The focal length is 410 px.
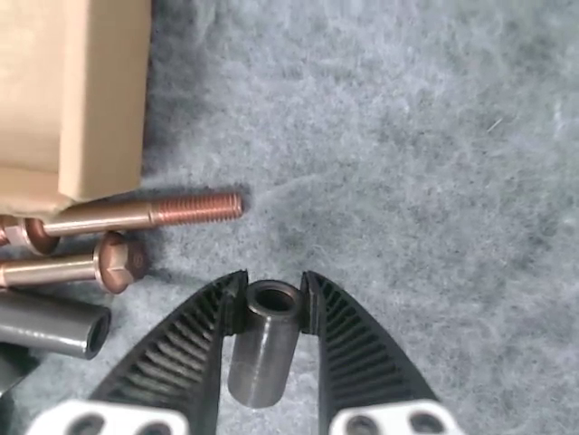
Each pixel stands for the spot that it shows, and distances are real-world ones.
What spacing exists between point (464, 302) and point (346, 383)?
76mm

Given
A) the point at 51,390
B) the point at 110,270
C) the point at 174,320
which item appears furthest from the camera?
the point at 51,390

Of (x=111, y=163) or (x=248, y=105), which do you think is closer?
(x=111, y=163)

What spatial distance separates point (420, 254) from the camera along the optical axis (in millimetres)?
143

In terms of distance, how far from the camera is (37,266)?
5.38 inches

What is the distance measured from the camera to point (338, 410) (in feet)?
0.26

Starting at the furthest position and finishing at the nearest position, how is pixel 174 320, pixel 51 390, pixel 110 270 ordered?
pixel 51 390, pixel 110 270, pixel 174 320

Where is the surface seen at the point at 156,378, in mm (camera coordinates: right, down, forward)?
(-29, 33, 83)

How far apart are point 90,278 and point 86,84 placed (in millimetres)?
70

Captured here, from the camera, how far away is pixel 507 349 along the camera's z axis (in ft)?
0.47

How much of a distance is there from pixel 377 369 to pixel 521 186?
0.288 ft

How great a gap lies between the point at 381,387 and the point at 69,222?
111mm

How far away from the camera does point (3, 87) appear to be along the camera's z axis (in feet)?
0.46

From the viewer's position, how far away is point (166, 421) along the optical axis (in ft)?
0.24

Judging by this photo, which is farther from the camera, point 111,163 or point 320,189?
point 320,189

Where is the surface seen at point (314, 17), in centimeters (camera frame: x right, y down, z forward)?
(0.5, -6.6, 13.5)

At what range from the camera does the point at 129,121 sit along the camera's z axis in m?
0.12

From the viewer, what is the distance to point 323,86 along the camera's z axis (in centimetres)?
13.7

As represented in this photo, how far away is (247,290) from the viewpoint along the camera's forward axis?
0.403 feet

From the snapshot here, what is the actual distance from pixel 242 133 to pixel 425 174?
0.211ft

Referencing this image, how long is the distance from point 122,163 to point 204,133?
32 millimetres

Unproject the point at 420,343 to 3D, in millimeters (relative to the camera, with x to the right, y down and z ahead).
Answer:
(44, 45, 146)

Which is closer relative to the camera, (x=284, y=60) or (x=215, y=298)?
(x=215, y=298)
